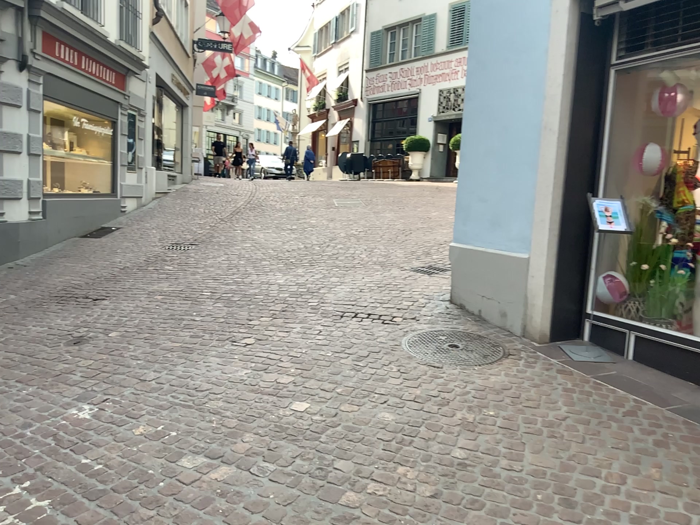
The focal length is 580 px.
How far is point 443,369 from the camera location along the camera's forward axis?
3.71m

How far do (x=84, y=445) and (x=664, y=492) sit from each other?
2.60m

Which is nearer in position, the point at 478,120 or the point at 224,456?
the point at 224,456

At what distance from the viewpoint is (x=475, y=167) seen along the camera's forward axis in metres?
4.82

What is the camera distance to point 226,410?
3.13 meters

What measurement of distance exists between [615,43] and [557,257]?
155 centimetres

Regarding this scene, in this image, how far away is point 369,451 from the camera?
2686 mm

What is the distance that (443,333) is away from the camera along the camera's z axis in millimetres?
4438

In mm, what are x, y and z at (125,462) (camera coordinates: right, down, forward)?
(-992, 905, 2625)

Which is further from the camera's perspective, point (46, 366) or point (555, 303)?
point (555, 303)

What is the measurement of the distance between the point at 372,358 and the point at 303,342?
59 centimetres

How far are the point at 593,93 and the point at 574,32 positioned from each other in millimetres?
455

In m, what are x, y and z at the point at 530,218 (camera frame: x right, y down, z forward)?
(1.43, -0.34, 4.43)

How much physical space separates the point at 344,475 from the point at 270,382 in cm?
111

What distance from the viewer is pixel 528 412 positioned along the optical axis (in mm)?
3111

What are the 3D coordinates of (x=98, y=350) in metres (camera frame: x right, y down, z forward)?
(-1.77, 0.63, 4.16)

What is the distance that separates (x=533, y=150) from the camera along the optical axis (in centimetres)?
441

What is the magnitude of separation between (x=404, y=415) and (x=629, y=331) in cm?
197

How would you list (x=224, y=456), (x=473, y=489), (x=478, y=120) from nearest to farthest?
(x=473, y=489) < (x=224, y=456) < (x=478, y=120)

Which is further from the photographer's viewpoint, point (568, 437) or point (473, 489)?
point (568, 437)

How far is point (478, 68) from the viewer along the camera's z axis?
4.82 meters

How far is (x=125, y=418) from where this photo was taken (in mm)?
3061

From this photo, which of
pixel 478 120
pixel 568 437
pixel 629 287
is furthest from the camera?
pixel 478 120
